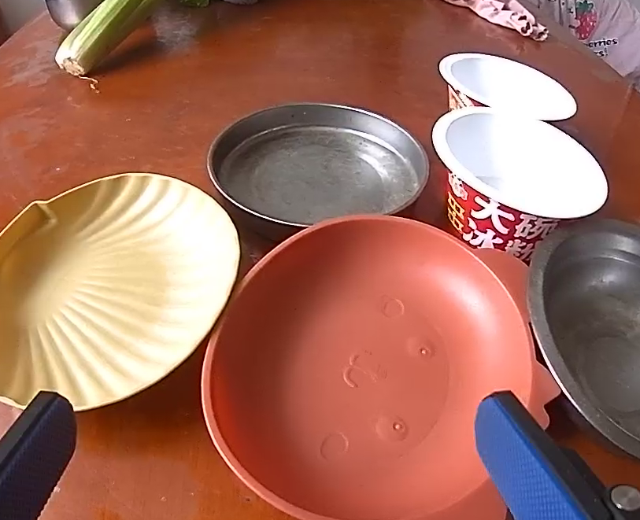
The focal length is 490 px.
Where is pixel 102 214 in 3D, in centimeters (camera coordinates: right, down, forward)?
(-12.8, -2.7, 26.4)

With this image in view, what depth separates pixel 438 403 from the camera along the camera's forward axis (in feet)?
0.670

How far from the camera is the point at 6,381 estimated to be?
18.0cm

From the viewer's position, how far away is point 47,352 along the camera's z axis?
20.5cm

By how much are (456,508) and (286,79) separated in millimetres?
379

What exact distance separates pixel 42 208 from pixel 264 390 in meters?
0.170

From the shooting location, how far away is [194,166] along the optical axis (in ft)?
1.049

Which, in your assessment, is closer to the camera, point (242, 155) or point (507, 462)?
point (507, 462)

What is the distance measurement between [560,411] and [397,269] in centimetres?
11.1

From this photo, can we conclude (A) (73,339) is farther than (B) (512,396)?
Yes

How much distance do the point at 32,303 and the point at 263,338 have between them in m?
0.128

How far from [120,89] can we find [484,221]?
34.2 cm

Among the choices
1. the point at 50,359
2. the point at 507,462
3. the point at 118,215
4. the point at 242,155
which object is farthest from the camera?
the point at 242,155

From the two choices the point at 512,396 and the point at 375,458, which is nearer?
the point at 512,396

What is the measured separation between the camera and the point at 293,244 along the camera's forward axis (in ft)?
0.765

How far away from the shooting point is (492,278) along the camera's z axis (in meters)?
0.225

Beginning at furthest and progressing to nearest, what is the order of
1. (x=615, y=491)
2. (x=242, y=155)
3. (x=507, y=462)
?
1. (x=242, y=155)
2. (x=507, y=462)
3. (x=615, y=491)

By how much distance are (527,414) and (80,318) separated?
205 millimetres

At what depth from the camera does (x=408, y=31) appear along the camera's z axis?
539 millimetres

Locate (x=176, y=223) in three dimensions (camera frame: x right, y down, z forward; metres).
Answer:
(-0.078, -0.020, 0.256)

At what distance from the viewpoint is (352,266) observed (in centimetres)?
24.6

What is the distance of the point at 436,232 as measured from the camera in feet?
0.798

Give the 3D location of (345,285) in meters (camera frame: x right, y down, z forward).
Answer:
(0.013, 0.013, 0.243)
